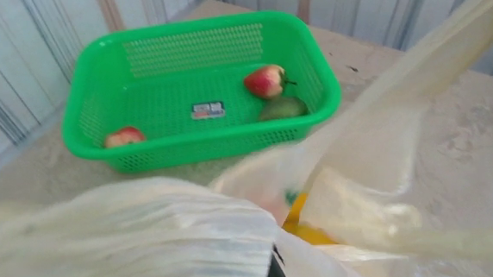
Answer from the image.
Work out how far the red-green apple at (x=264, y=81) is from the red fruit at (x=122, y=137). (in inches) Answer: Approx. 9.2 in.
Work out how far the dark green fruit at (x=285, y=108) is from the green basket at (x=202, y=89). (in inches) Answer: Approx. 7.1 in.
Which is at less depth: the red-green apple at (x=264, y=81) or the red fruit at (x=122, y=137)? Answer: The red fruit.
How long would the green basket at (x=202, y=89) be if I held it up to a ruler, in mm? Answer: Approx. 375 mm.
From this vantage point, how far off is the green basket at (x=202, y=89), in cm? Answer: Approx. 60.4 cm.
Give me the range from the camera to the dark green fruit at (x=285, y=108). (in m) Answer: Approx. 0.484 m.
